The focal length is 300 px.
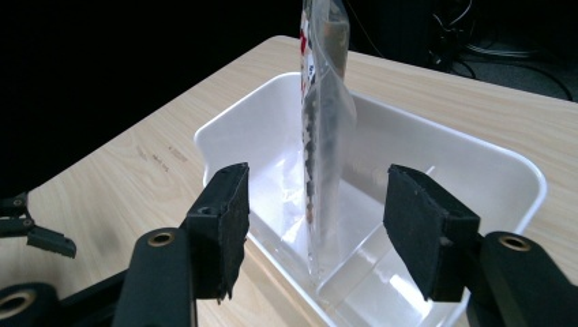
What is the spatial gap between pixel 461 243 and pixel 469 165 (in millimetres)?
154

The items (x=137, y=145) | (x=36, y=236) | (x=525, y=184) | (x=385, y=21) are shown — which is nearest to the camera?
(x=525, y=184)

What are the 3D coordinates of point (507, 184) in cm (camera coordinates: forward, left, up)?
(18.1, -13.5, -1.3)

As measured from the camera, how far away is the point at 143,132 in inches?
18.30

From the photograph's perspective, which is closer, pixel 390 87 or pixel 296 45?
pixel 390 87

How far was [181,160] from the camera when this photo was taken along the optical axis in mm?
396

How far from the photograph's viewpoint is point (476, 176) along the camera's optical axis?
0.652 ft

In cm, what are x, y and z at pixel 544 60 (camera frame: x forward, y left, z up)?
(132.0, -114.8, 46.1)

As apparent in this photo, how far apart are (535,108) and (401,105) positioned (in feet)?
0.440

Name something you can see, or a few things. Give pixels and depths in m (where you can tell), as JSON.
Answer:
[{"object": "bag", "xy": [326, 136]}, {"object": "tray", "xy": [476, 157], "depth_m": 0.192}]

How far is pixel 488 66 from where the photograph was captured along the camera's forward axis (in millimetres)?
1412

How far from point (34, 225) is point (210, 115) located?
253 mm

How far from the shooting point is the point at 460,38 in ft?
4.577

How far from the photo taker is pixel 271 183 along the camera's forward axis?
0.325 metres

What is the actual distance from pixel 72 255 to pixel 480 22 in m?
1.804

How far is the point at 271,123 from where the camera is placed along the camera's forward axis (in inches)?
12.64

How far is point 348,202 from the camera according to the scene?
0.289 m

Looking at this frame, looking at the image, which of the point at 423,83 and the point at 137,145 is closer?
the point at 423,83
